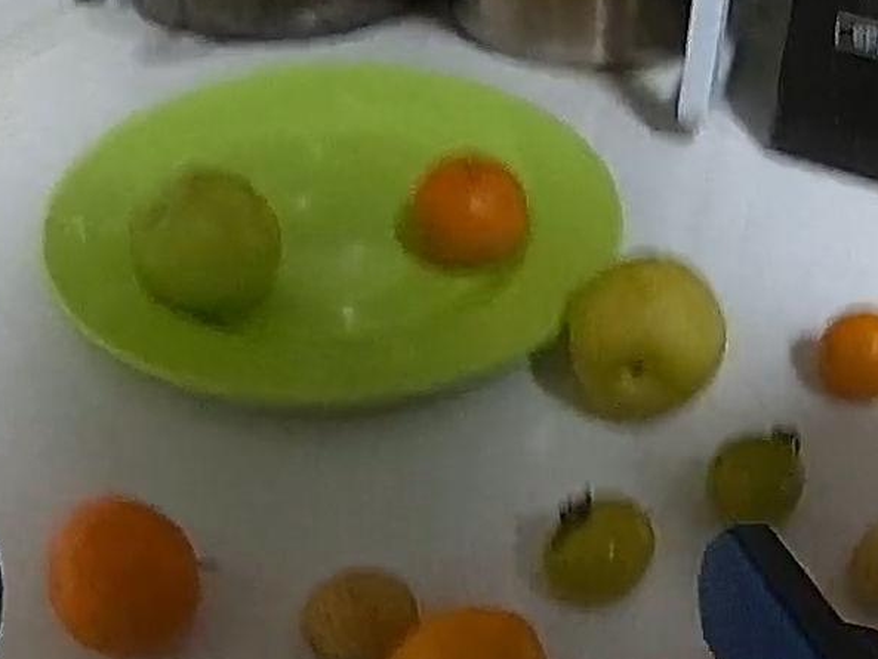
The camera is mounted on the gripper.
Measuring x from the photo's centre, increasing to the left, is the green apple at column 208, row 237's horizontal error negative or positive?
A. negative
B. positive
B
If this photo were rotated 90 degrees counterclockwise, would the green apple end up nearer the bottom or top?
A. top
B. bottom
B
